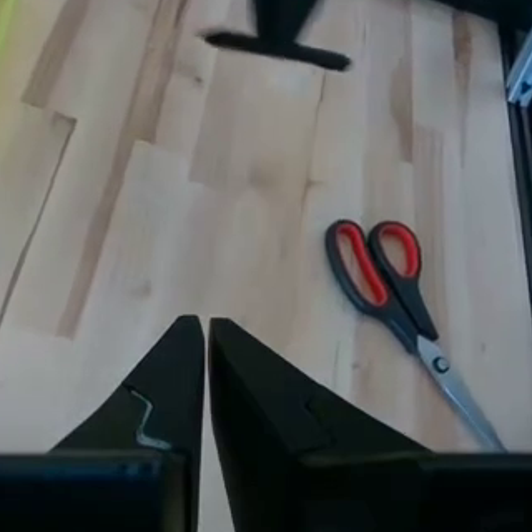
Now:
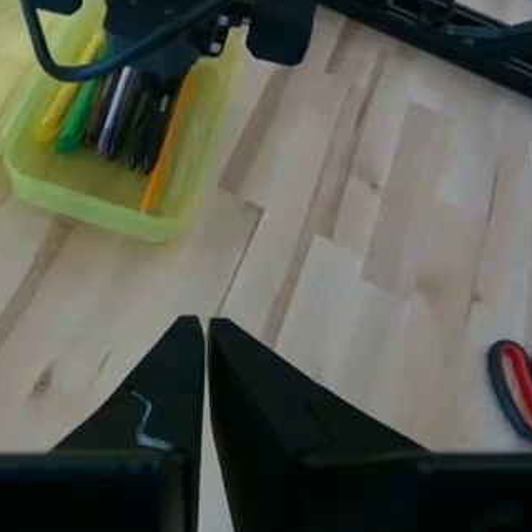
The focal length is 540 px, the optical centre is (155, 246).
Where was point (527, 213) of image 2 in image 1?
[359, 90]
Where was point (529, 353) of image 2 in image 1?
[365, 229]
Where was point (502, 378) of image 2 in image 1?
[340, 258]
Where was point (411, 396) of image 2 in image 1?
[248, 293]
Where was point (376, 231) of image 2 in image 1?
[203, 129]
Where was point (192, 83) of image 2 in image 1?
out of view
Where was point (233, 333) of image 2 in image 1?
on the gripper
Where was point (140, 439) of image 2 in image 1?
on the gripper
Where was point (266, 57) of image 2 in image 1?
moved
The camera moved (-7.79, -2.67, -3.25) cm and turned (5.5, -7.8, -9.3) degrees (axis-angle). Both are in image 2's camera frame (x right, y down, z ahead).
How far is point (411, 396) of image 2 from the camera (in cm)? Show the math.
Match in image 1: (248, 293)
Lens distortion: small
Corrected for the turn = (248, 293) rotated by (-5.5, 7.8, 9.3) degrees = (314, 369)
Shift in x = 314 − 411 = -97 px
Pixels from centre = 314 − 155 = 159 px
Depth = (focal length × move right − pixels from centre × move ahead) ÷ shift = (540 × (-7.79) − 159 × (-3.25)) ÷ (-97) = (-4206.6 − (-516.75)) ÷ (-97) = -3689.85 ÷ (-97) = 38.0 cm
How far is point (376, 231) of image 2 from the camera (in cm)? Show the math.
Match in image 1: (203, 129)
Lens distortion: small
Corrected for the turn = (203, 129) rotated by (-5.5, 7.8, 9.3) degrees = (291, 195)
Shift in x = 291 − 376 = -85 px
Pixels from centre = 291 − 155 = 136 px
Depth = (focal length × move right − pixels from centre × move ahead) ÷ shift = (540 × (-7.79) − 136 × (-3.25)) ÷ (-85) = (-4206.6 − (-442)) ÷ (-85) = -3764.6 ÷ (-85) = 44.3 cm
